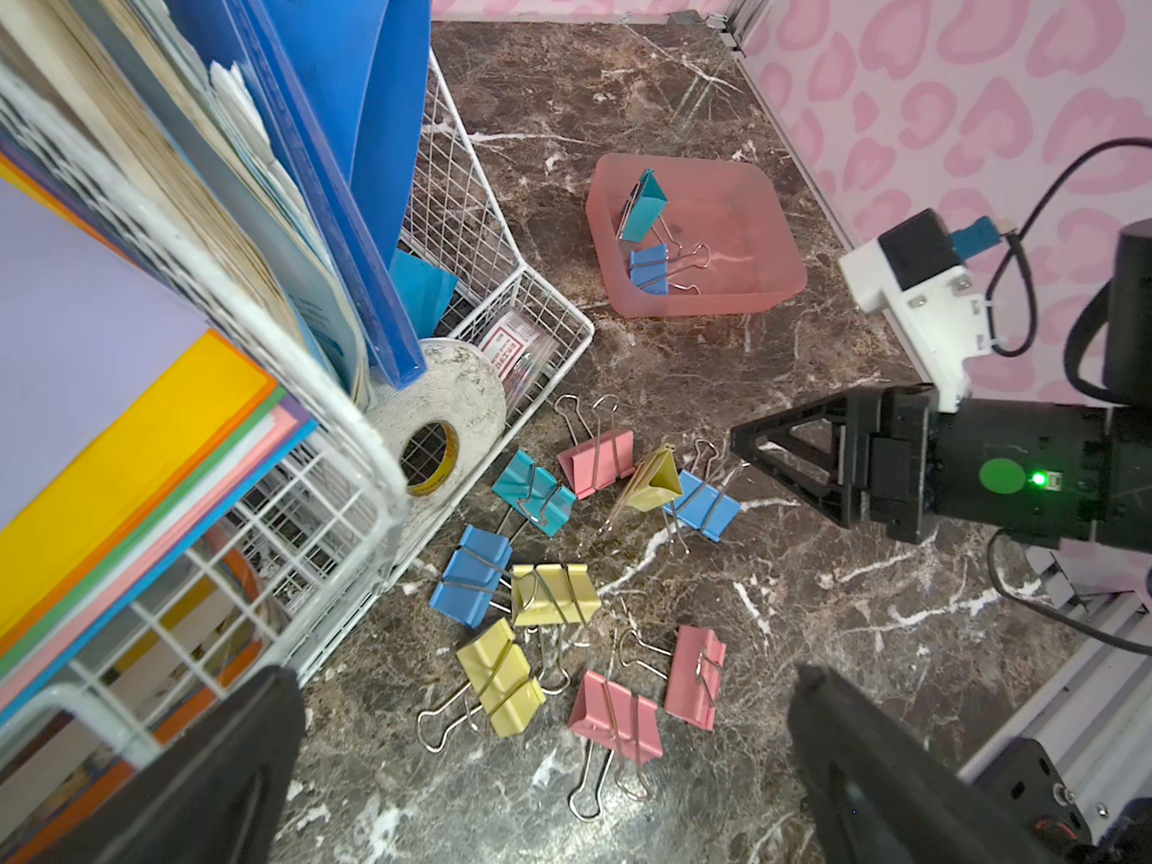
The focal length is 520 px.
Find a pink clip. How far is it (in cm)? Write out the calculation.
Location: (617, 723)
Edge pixels: (577, 698), (660, 740)
Apparent span = √((660 - 577)² + (740 - 698)²) = 93 px
Physical span ≈ 5.6 cm
Depth = focal length × physical span / apparent span = 520 × 5.6 / 93 = 31.3 cm
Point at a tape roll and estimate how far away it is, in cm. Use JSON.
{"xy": [467, 408], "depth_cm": 29.3}
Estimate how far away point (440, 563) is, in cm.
32.3
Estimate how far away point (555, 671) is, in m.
0.32
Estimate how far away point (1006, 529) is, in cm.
23.6
